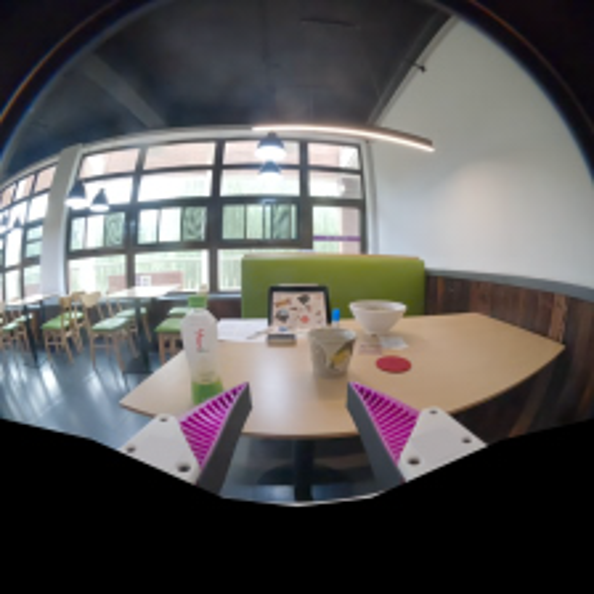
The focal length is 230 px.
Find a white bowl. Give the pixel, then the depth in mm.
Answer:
(380, 316), 707 mm

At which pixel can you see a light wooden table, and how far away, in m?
[446,359], 0.498 m

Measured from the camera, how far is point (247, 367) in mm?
517

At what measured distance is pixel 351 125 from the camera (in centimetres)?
114.6

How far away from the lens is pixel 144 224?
2.889 m

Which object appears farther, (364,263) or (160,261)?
(160,261)

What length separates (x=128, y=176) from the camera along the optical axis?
8.675ft

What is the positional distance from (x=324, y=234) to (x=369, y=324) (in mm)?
2979

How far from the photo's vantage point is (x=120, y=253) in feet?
9.247

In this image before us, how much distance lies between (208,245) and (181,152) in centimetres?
173.1

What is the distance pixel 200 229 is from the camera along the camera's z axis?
10.305 ft

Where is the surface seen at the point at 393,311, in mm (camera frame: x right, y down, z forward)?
(310, 49, 702)

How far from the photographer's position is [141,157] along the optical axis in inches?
105.14

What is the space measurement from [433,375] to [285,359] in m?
0.362

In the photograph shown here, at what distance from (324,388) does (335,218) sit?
3.445 m

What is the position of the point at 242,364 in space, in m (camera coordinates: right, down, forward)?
(-0.132, 0.165, 0.533)

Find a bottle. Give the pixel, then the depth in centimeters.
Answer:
(202,354), 33.1 centimeters

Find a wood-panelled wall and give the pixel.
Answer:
[518,306]

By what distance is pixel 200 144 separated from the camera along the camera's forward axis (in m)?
2.948

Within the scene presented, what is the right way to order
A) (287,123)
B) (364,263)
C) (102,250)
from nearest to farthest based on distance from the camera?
(287,123), (364,263), (102,250)

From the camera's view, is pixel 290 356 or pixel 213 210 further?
pixel 213 210
